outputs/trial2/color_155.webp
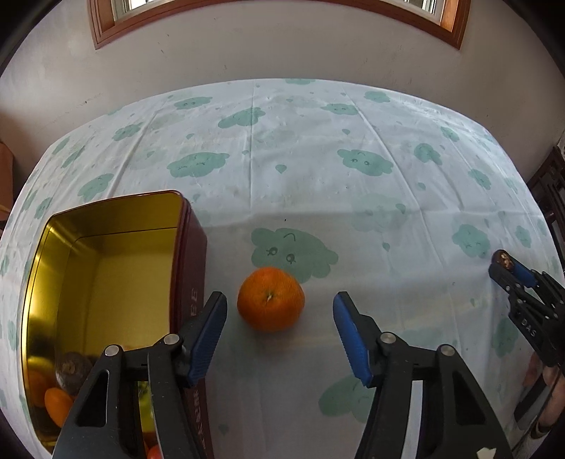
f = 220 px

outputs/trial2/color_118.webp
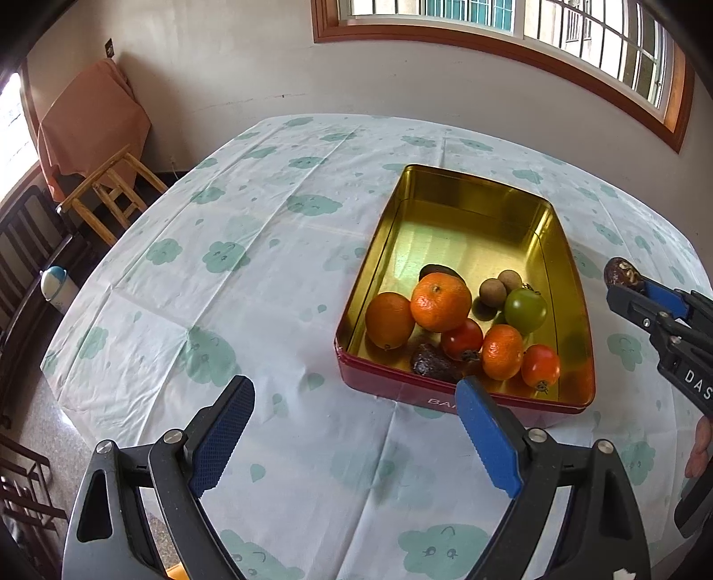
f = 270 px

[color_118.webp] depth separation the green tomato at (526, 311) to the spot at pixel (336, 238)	9 centimetres.
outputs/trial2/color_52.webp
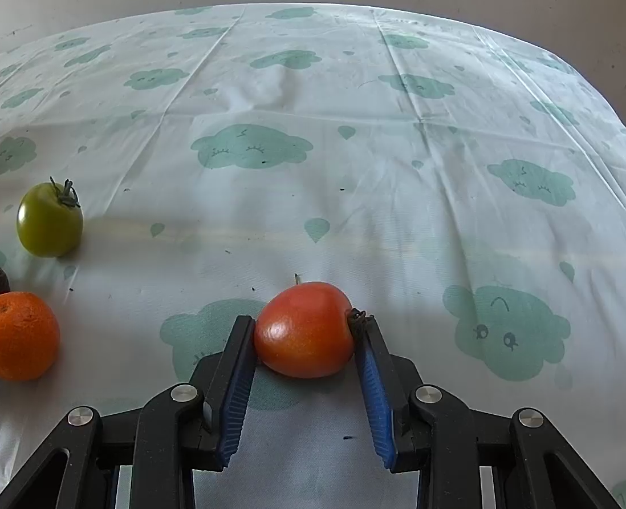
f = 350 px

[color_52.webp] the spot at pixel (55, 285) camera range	13 centimetres.
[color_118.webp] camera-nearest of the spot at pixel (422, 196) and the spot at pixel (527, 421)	The spot at pixel (527, 421).
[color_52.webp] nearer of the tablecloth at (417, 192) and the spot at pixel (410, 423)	The spot at pixel (410, 423).
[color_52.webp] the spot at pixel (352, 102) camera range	24 centimetres.
